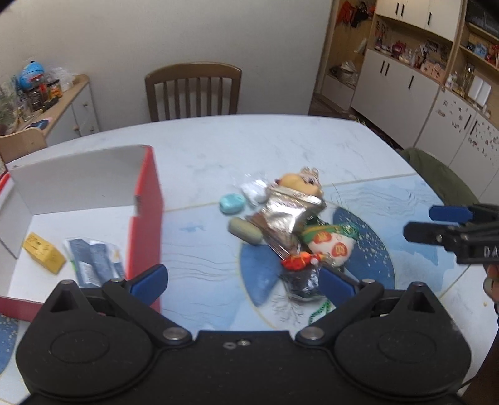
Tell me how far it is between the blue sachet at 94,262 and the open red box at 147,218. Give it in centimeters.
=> Looks like 8.6 cm.
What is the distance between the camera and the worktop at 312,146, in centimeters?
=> Its depth is about 51.2 cm.
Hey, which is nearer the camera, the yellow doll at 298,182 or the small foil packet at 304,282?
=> The small foil packet is nearer the lens.
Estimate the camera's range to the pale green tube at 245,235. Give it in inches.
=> Maybe 12.3 in.
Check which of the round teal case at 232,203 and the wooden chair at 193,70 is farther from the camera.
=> Looks like the wooden chair.
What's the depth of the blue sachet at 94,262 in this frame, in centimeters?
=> 22.4 cm.
